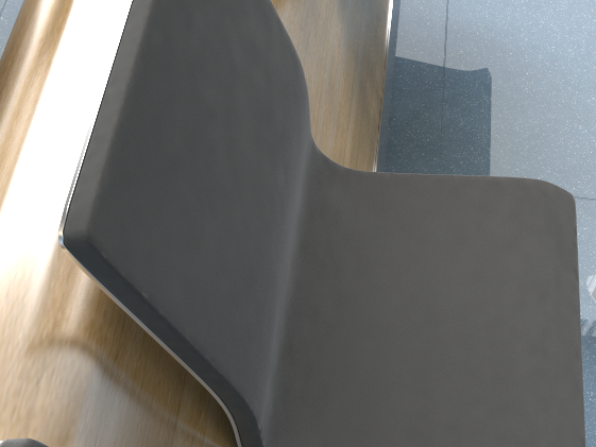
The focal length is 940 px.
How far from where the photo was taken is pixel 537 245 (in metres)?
1.34

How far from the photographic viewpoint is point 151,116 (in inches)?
34.7

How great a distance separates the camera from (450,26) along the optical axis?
7.09 ft

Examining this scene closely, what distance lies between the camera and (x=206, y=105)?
99cm

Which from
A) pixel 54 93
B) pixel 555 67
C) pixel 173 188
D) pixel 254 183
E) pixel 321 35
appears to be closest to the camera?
pixel 173 188

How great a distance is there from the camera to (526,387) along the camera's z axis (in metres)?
1.22

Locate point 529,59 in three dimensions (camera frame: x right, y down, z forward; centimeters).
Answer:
(52, -37, 211)

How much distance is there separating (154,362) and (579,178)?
4.01ft

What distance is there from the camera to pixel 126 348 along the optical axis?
0.92 m

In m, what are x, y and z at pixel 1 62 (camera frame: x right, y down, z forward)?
(-0.32, -0.18, 1.06)

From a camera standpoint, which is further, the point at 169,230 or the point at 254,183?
the point at 254,183

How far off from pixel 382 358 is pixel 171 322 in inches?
18.4

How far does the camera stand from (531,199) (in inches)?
54.7

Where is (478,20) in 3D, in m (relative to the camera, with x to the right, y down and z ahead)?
(0.42, -0.47, 2.17)

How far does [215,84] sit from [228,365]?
0.97 ft

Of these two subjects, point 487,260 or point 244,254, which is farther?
point 487,260

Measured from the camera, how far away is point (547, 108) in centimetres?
203

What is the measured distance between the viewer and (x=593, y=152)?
1.96 meters

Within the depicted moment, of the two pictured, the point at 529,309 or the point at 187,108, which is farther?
the point at 529,309

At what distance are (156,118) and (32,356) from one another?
24cm

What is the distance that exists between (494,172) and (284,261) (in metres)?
0.88

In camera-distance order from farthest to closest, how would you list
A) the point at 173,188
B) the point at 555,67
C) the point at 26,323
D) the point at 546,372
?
the point at 555,67, the point at 546,372, the point at 173,188, the point at 26,323

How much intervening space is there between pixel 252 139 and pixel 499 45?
1205 mm
